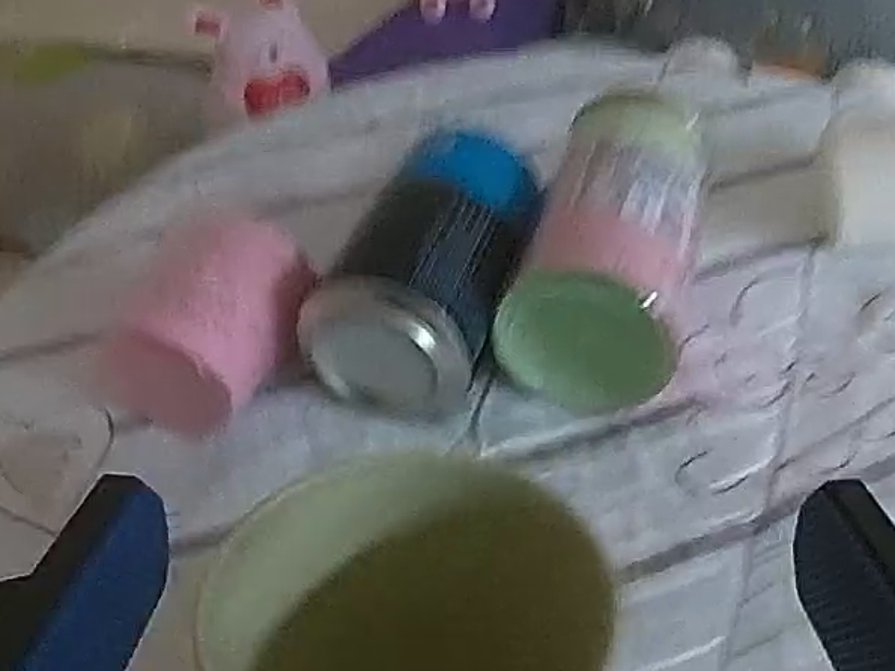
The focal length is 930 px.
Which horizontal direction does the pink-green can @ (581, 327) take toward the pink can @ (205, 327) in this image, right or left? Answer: left
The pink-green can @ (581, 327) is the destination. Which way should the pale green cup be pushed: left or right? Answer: right
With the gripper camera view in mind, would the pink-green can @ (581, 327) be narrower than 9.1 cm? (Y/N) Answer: Y
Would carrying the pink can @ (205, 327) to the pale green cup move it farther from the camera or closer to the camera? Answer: closer
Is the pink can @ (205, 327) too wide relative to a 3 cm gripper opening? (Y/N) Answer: Y
